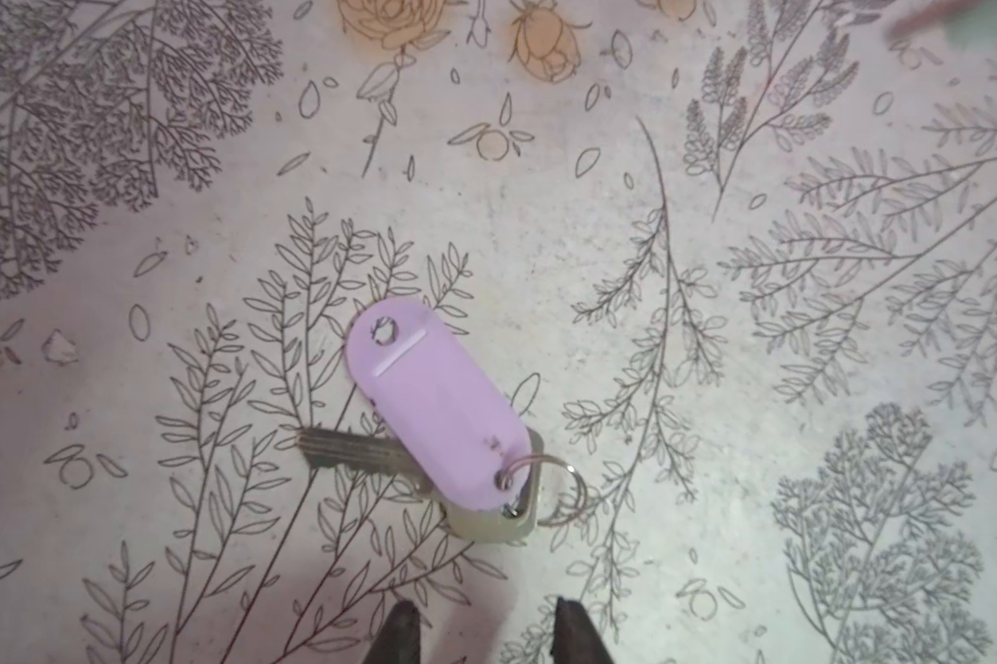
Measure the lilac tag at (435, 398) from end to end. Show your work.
Real size ~ 5.1 cm
Endpoints: (365, 311), (515, 497)
Apparent size = sqrt((515 - 365)**2 + (497 - 311)**2) = 239 px
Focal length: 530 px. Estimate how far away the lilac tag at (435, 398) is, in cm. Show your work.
Depth = focal length * real size / apparent size = 530 * 5.1 / 239 = 11.3 cm
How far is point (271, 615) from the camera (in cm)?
10.9
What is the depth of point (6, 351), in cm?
11.1
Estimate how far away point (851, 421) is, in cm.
12.9
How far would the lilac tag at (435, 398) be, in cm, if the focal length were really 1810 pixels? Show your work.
Depth = focal length * real size / apparent size = 1810 * 5.1 / 239 = 38.6 cm
